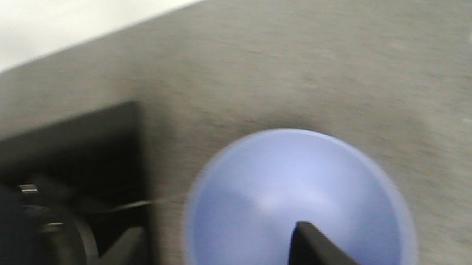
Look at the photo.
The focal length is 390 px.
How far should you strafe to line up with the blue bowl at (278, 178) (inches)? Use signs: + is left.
-2.0

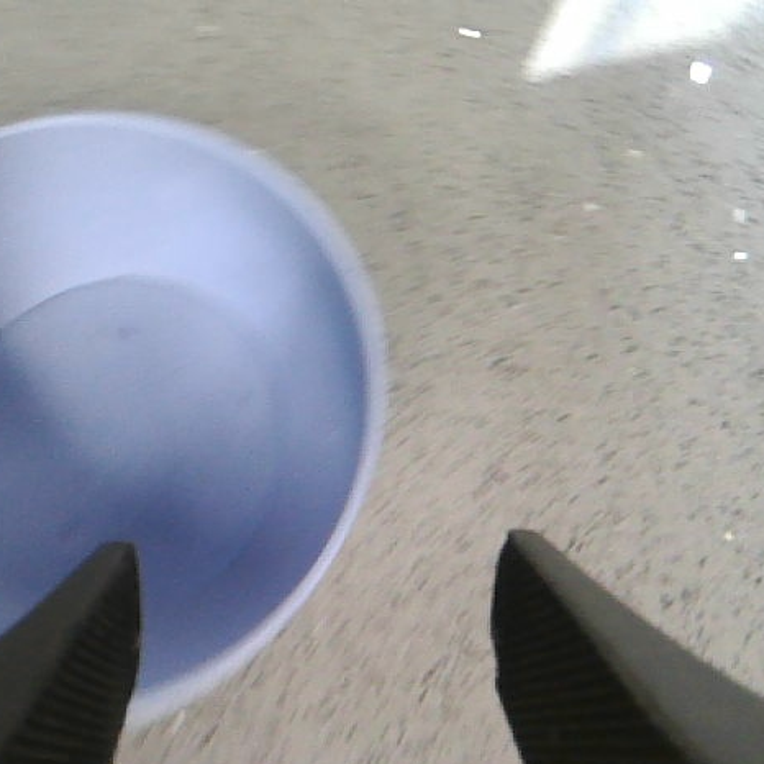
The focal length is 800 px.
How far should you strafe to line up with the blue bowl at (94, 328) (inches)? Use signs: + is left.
+3.0

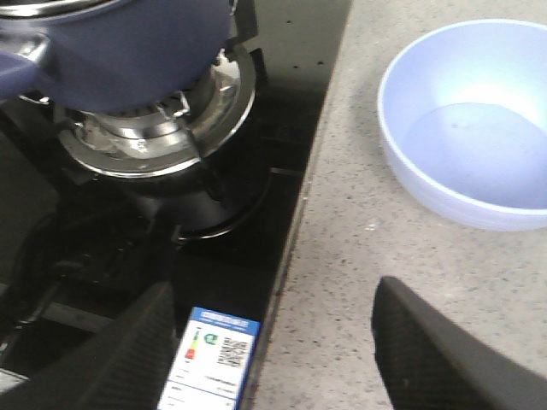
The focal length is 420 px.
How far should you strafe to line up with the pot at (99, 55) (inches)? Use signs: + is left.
+4.0

